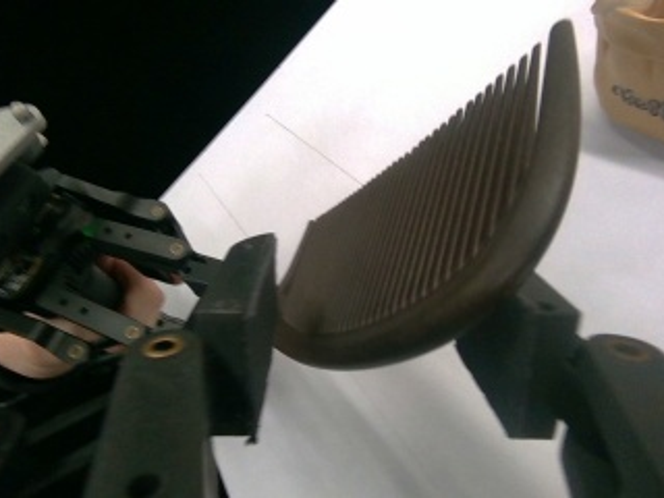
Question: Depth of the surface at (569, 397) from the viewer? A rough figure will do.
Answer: 3 in

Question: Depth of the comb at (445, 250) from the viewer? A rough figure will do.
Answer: 3 in

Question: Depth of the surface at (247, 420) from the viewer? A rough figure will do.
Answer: 3 in

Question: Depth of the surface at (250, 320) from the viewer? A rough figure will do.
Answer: 3 in

